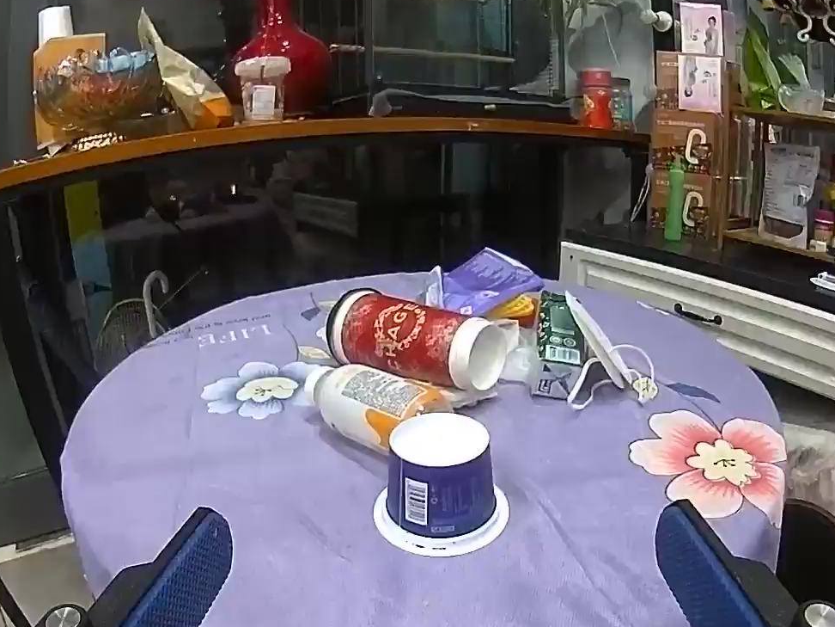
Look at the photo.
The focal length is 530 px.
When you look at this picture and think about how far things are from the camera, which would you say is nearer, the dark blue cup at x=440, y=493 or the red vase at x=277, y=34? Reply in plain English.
Depth-wise, of the dark blue cup at x=440, y=493 and the red vase at x=277, y=34, the nearer is the dark blue cup.
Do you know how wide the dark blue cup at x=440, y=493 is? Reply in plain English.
The width of the dark blue cup at x=440, y=493 is 64 millimeters.
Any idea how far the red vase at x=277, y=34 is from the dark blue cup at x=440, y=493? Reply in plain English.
The distance from the red vase at x=277, y=34 to the dark blue cup at x=440, y=493 is 1104 millimeters.
